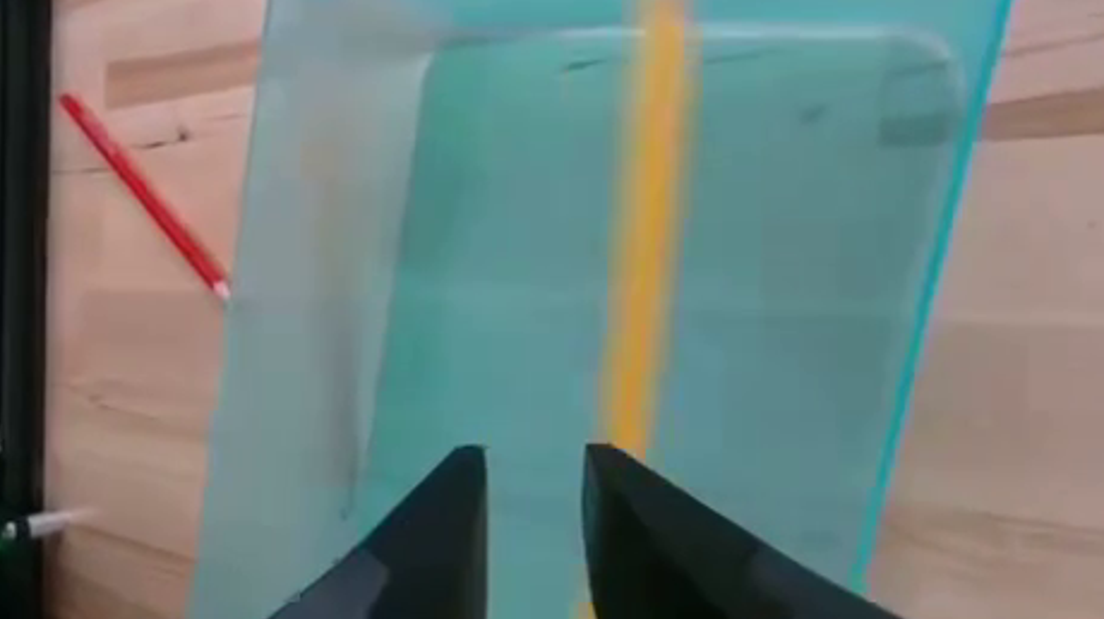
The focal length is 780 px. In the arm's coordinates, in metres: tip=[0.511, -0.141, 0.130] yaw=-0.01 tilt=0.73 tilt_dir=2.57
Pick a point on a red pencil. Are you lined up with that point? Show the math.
Red pencil: pixel (94, 128)
Spot straight below the gripper: (797, 413)
Error right in the image ≈ -0.336 m
Error up in the image ≈ 0.131 m
Image right, in the arm's axes = (cos(yaw), sin(yaw)) = (cos(-0.01), sin(-0.01)) = (1.000, -0.010)
Image up, in the arm's axes = (-sin(yaw), cos(yaw)) = (0.010, 1.000)
Move = error right × image right + error up × image up = -0.336 × (1.000, -0.010) + 0.131 × (0.010, 1.000) = (-0.335, 0.134) m
Goal = tip + move = (0.511, -0.141) + (-0.335, 0.134) = (0.176, -0.007) m
Distance to move = √((-0.335)² + 0.134²) = 0.361 m
Lined up (within 0.02 m)? 0.361 ≥ 0.02, so no
